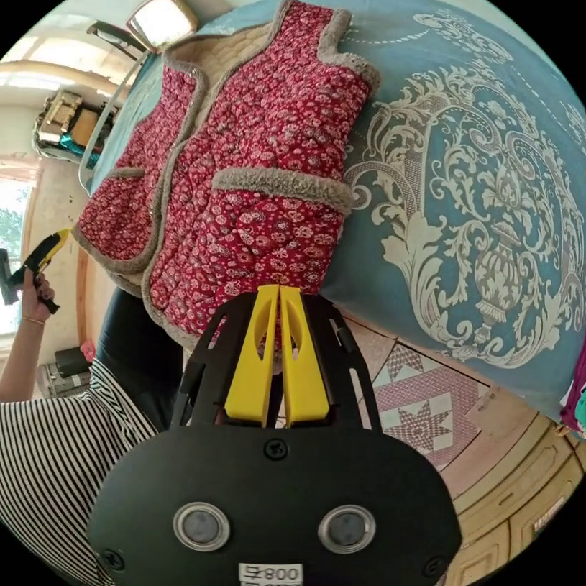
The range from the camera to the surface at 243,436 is 5 cm.
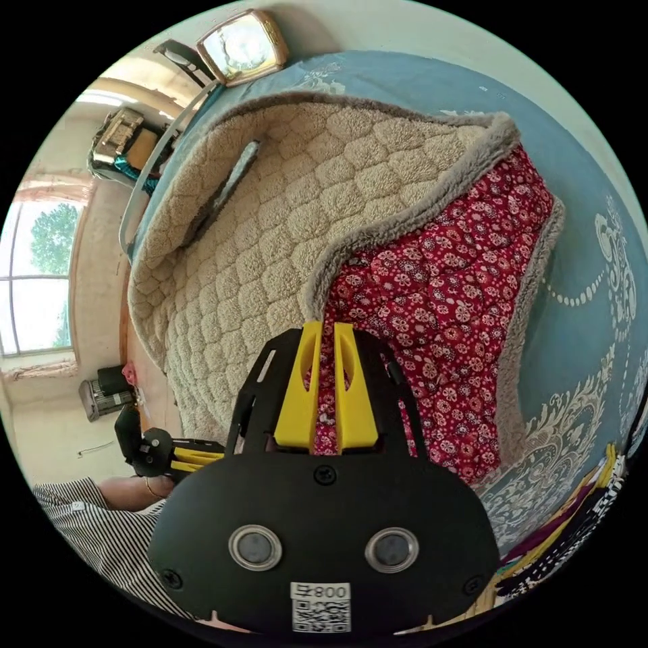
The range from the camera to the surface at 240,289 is 24 cm.
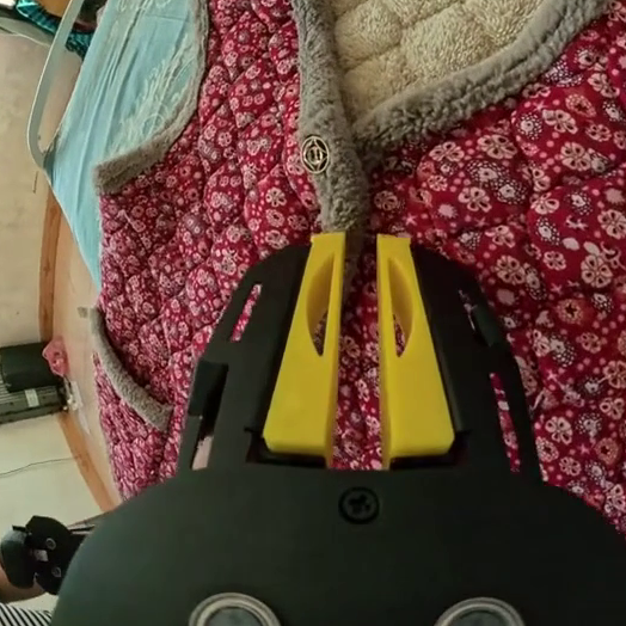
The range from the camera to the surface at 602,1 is 6 cm.
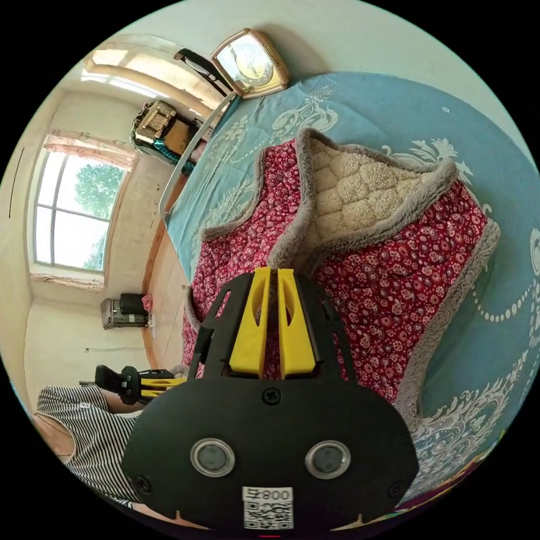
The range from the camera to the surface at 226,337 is 7 cm.
